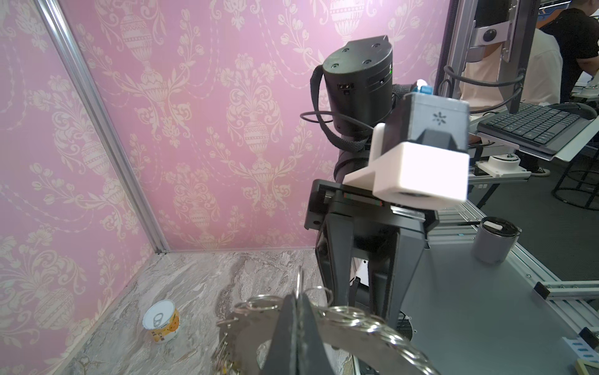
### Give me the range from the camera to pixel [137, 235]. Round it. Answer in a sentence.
Pixel [137, 235] has a depth from the camera of 78 cm.

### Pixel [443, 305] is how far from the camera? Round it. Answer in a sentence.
In this image, the depth of pixel [443, 305] is roughly 55 cm.

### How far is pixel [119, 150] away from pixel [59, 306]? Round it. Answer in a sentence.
distance from pixel [119, 150] to pixel [59, 306] is roughly 43 cm

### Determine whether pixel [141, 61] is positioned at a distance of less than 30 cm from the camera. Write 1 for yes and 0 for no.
0

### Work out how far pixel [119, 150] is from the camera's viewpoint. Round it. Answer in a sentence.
Pixel [119, 150] lies at roughly 70 cm from the camera.

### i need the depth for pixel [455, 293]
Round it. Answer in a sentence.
From the lens, pixel [455, 293] is about 58 cm away.

